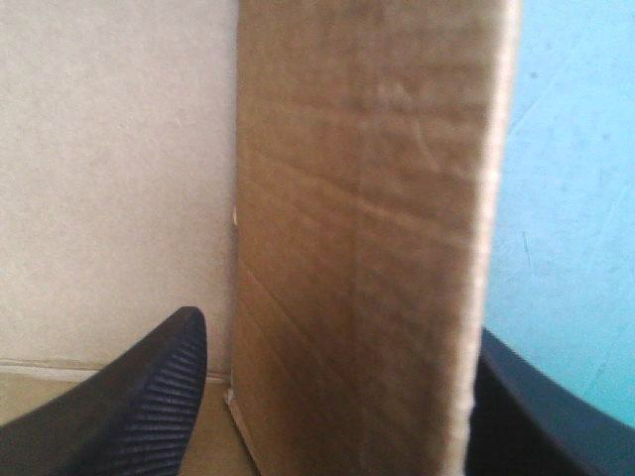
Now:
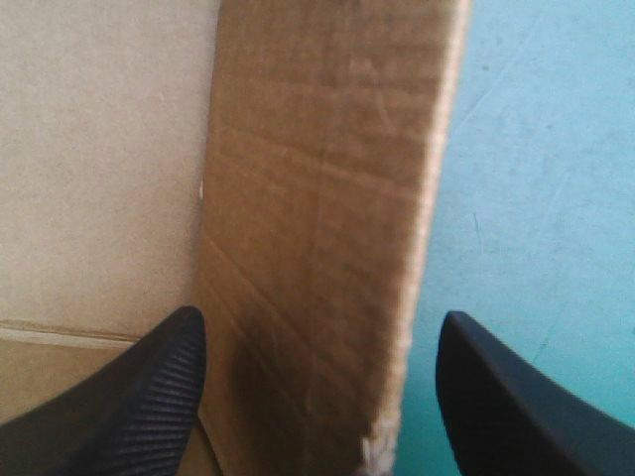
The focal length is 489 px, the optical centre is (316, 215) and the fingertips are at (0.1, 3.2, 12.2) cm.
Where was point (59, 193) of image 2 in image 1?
[85, 230]
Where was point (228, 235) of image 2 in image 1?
[265, 267]
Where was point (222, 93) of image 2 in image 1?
[246, 116]
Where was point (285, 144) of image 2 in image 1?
[315, 175]
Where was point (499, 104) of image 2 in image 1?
[549, 114]
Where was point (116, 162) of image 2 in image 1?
[139, 193]
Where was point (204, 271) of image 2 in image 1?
[244, 302]
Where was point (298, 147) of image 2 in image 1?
[329, 179]
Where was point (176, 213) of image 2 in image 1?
[205, 241]
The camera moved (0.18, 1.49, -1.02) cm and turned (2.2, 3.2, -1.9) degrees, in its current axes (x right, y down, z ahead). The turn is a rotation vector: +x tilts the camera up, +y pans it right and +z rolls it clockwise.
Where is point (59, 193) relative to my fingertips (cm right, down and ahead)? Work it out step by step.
Same point in image 1: (85, 230)
Lens distortion: small
Without the rotation = (85, 230) rotated by (-2.2, -3.2, 1.9) degrees = (50, 241)
Shift in y = 241 − 193 = 48 px
Pixels from centre = 241 − 215 = 26 px
Depth = (focal length × move down − pixels from centre × move ahead) / shift = (489 × 1.49 − 26 × (-1.02)) / 48 = (728.61 − (-26.52)) / 48 = 755.13 / 48 = 15.7 cm
Right of the camera = (x − centre x) × depth / focal length = (59 − 316) × 15.7 / 489 = -8.3 cm
Down from the camera = (y − centre y) × depth / focal length = (193 − 215) × 15.7 / 489 = -0.7 cm
Offset = (right, down, depth) − fingertips = (-8.3, -0.7, 15.7) − (0.1, 3.2, 12.2) = (-8.4, -3.9, 3.5) cm
Between the fingers? no
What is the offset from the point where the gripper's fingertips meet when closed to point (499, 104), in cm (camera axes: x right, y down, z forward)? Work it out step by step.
Same point in image 1: (549, 114)
Lens distortion: small
Without the rotation = (549, 114) rotated by (-2.2, -3.2, 1.9) degrees = (518, 143)
Shift in y = 143 − 104 = 39 px
Pixels from centre = 143 − 215 = -72 px
Depth = (focal length × move down − pixels from centre × move ahead) / shift = (489 × 1.49 − (-72) × (-1.02)) / 39 = (728.61 − 73.44) / 39 = 655.17 / 39 = 16.8 cm
Right of the camera = (x − centre x) × depth / focal length = (499 − 316) × 16.8 / 489 = 6.3 cm
Down from the camera = (y − centre y) × depth / focal length = (104 − 215) × 16.8 / 489 = -3.8 cm
Offset = (right, down, depth) − fingertips = (6.3, -3.8, 16.8) − (0.1, 3.2, 12.2) = (6.2, -7.0, 4.6) cm
Between the fingers? no
